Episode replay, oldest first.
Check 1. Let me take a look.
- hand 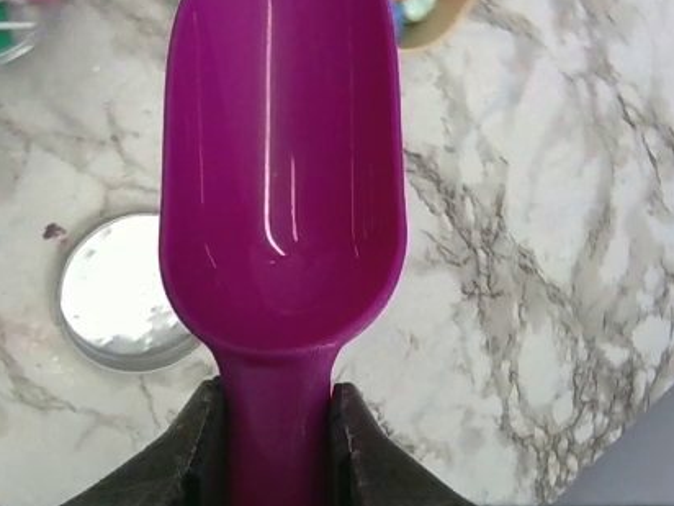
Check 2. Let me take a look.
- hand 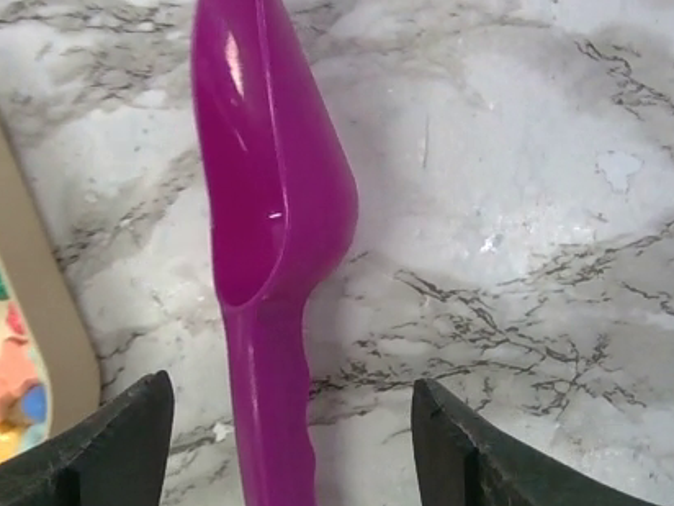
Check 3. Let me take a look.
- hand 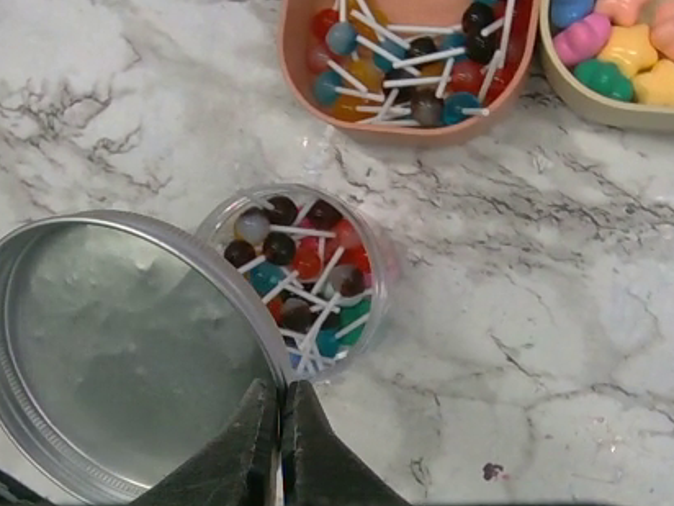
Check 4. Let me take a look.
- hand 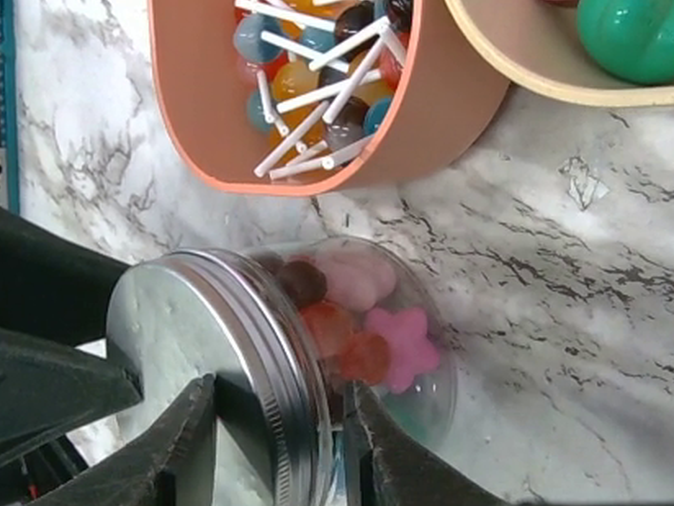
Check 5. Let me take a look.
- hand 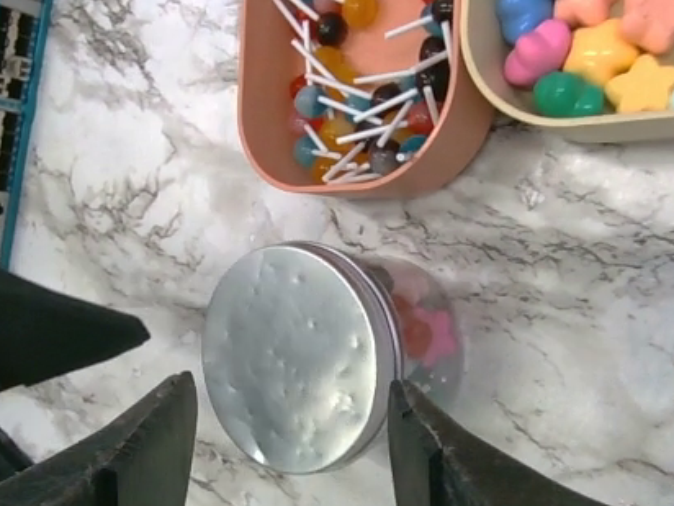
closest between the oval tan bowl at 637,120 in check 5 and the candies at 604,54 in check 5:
oval tan bowl
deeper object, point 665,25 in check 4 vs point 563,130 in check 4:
point 563,130 in check 4
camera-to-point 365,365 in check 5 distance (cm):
21
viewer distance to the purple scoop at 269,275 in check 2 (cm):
21
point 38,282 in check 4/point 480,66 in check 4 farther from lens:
point 38,282 in check 4
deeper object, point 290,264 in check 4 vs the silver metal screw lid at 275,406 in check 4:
point 290,264 in check 4
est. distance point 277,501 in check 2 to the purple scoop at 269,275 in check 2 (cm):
8
